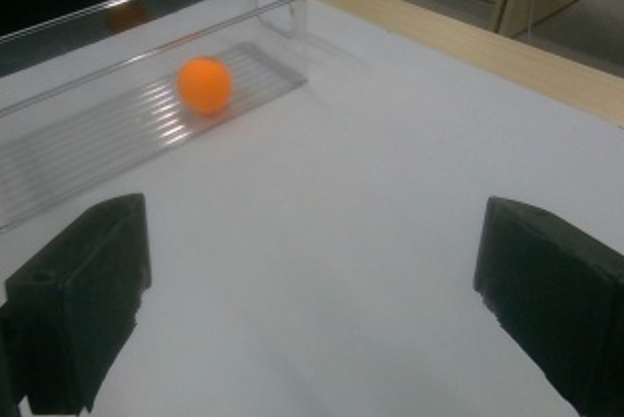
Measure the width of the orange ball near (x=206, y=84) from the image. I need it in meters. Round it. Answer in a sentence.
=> The estimated width of the orange ball near (x=206, y=84) is 0.04 m.
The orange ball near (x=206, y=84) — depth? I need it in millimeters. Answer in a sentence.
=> From where the picture was taken, the orange ball near (x=206, y=84) is about 294 mm away.
